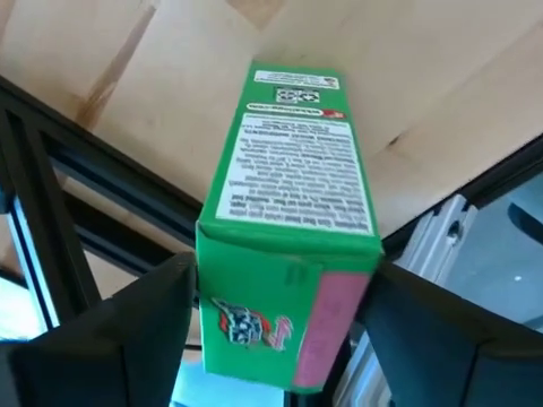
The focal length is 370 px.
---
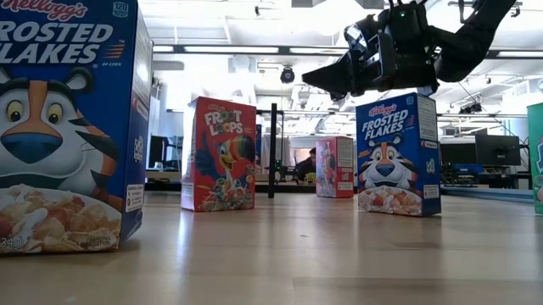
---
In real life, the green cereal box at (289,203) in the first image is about 12 centimeters long.
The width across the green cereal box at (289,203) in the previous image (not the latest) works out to 4 centimeters.
